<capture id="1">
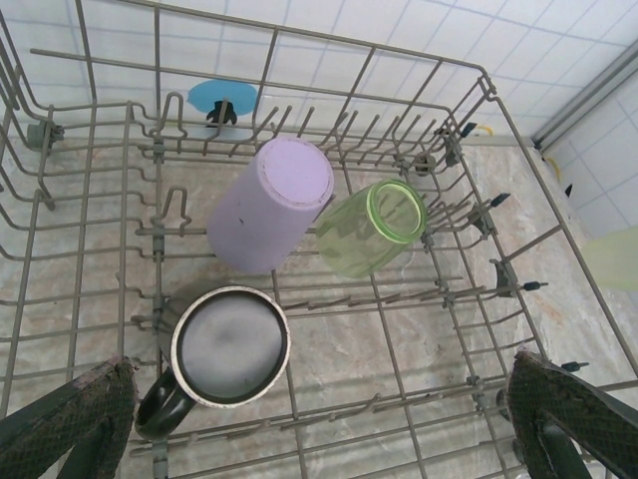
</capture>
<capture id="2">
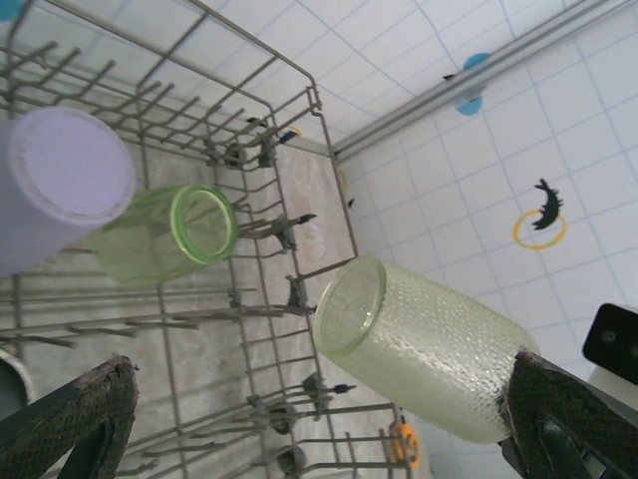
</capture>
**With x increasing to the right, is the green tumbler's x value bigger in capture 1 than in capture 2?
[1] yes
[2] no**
[1] yes

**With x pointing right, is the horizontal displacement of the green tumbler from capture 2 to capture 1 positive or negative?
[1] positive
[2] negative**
[1] positive

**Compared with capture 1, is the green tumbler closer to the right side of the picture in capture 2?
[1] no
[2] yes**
[1] no

